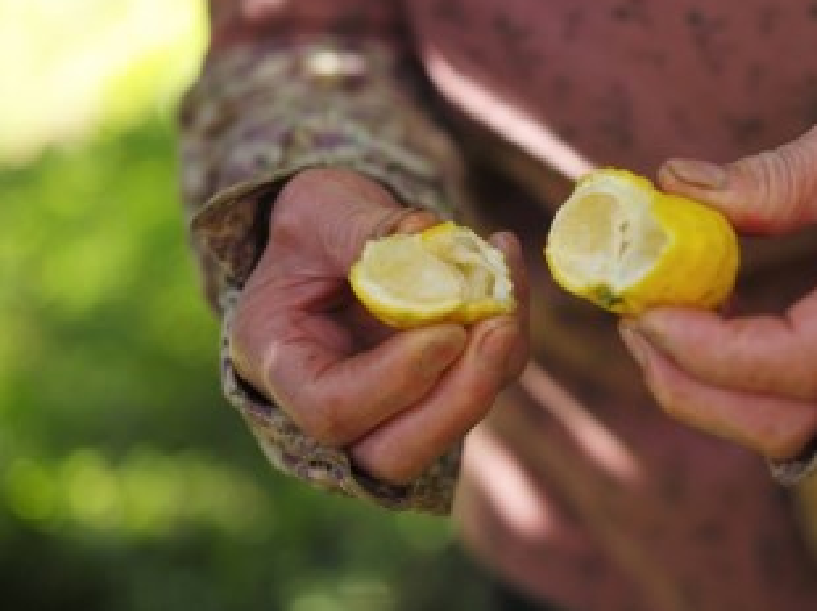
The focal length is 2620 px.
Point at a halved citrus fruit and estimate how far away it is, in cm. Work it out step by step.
Pixel: (639, 246)
Opposite edges: (552, 227), (736, 267)
Size in pixels = sqrt((736 - 552)**2 + (267 - 227)**2) = 188 px
Real size ~ 5.5 cm
Depth = focal length * real size / size in pixels = 2620 * 5.5 / 188 = 76.6 cm
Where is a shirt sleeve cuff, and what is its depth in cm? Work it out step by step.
Pixel: (333, 459)
Opposite edges: (222, 391), (446, 512)
Size in pixels = sqrt((446 - 222)**2 + (512 - 391)**2) = 255 px
Real size ~ 8.0 cm
Depth = focal length * real size / size in pixels = 2620 * 8.0 / 255 = 82.2 cm
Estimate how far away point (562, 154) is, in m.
0.968
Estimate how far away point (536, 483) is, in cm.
110.5
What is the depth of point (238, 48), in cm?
100.2
